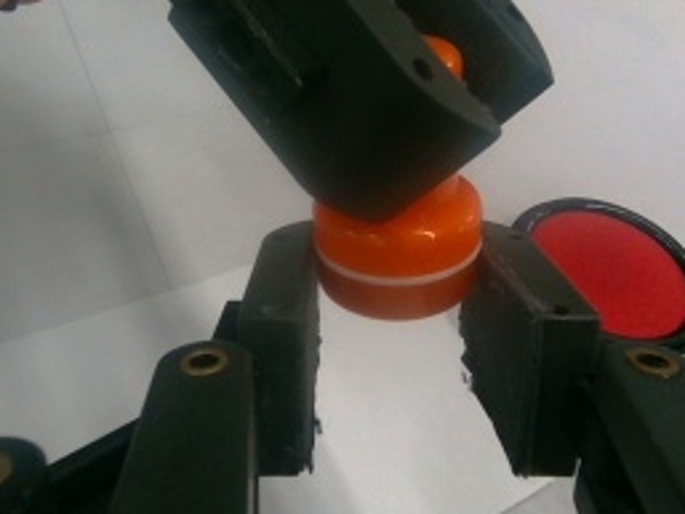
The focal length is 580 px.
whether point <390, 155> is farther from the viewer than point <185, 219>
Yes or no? No
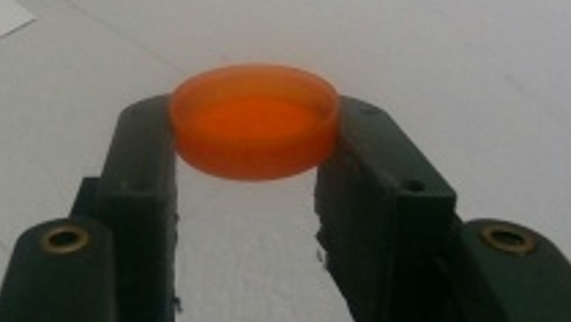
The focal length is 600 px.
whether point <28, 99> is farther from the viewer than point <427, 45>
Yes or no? No
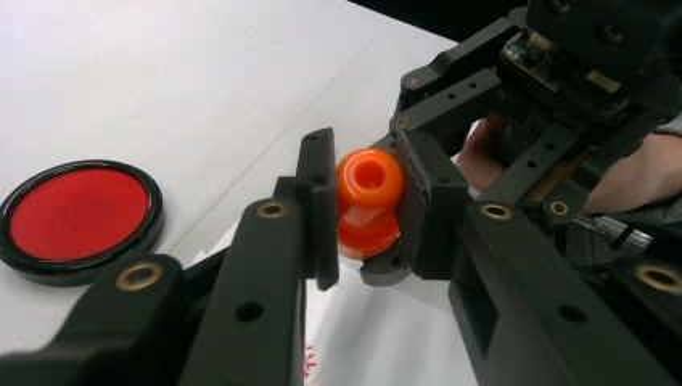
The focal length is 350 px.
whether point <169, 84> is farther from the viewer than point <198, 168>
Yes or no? Yes
